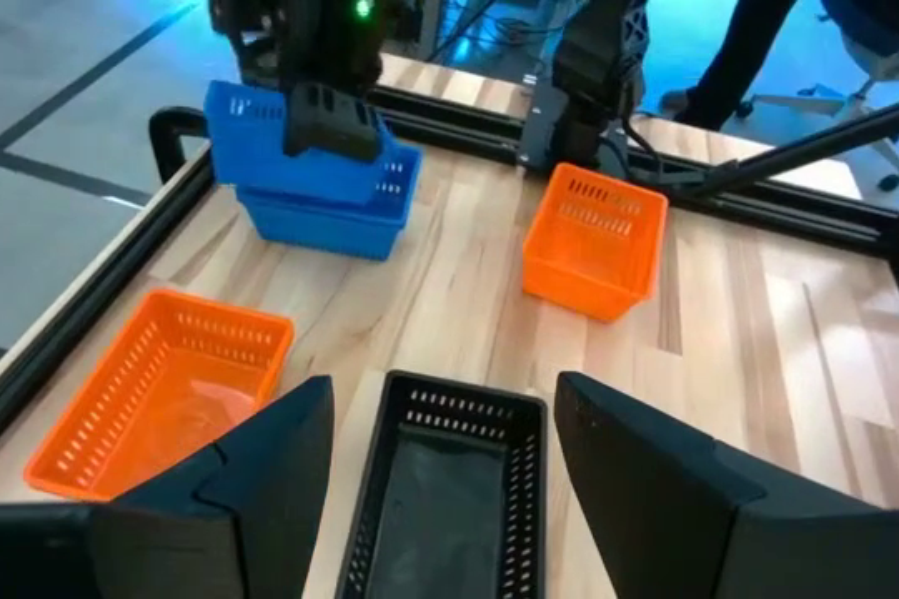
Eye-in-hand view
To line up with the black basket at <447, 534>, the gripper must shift right.
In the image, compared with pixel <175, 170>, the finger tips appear lower.
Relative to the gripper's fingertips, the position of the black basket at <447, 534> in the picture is lower.
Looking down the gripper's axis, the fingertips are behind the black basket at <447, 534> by 19cm.
